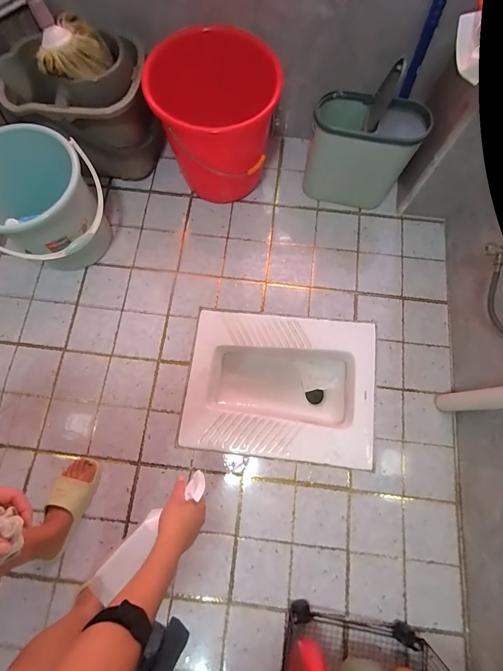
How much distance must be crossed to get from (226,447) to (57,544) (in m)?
0.474

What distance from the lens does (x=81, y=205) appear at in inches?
33.21

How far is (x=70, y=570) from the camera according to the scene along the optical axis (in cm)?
83.7

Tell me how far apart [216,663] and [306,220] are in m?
1.280

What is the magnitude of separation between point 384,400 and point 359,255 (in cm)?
48.0

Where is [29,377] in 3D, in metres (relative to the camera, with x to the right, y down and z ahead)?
(-0.671, 0.127, 0.961)

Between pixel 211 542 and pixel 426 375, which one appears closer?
pixel 211 542

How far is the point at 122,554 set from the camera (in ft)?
1.726

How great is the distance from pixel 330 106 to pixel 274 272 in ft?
1.611

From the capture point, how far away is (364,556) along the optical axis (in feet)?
2.802

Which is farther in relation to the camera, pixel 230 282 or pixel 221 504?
pixel 230 282

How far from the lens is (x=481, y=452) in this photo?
0.856m

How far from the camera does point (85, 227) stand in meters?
0.873

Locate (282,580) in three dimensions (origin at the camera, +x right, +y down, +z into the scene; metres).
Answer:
(0.082, 0.649, 0.839)

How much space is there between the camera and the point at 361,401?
95.8 centimetres

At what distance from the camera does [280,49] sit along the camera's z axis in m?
0.938

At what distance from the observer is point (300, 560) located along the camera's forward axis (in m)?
0.853

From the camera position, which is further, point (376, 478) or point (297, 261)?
point (297, 261)

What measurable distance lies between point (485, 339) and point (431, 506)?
0.487 meters

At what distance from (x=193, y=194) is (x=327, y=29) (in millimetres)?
584

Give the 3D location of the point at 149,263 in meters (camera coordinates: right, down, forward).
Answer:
(-0.339, -0.239, 1.050)
